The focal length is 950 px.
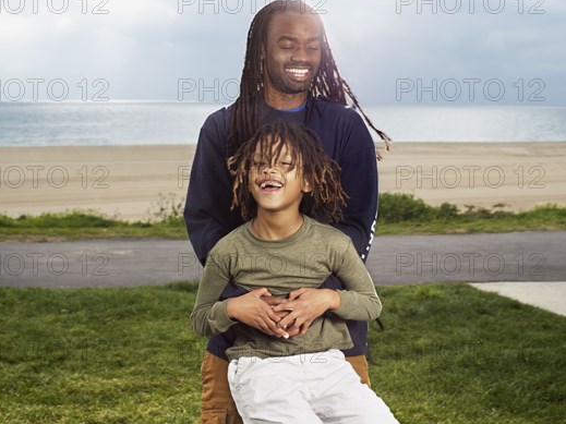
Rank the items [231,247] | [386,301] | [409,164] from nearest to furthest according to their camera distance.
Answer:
[231,247] → [386,301] → [409,164]

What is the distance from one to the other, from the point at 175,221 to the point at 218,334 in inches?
475

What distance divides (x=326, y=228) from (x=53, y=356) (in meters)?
4.95

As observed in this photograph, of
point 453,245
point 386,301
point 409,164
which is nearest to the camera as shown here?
point 386,301

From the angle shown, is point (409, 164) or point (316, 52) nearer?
point (316, 52)

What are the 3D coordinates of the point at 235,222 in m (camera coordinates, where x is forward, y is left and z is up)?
(3.12, 0.16, -0.04)

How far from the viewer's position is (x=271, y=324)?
2.66m

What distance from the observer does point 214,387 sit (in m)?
3.13

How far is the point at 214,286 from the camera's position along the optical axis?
113 inches

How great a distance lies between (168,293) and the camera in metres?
9.31

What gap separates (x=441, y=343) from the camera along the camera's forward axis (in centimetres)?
758

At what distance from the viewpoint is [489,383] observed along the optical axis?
652 centimetres

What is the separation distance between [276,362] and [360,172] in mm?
739

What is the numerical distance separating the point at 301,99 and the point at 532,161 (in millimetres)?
33151

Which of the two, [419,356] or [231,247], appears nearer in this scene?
[231,247]

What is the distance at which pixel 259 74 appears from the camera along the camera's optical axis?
10.2ft

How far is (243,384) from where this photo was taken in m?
2.72

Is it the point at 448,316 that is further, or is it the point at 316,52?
the point at 448,316

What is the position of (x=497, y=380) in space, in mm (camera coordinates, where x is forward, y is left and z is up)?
(6566, -1488, -1171)

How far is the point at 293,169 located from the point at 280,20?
1.80 ft

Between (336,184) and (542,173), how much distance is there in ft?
89.0

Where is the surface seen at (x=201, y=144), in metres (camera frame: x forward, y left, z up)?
(3.18, 0.27, 0.23)

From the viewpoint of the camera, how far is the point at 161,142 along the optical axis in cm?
5092
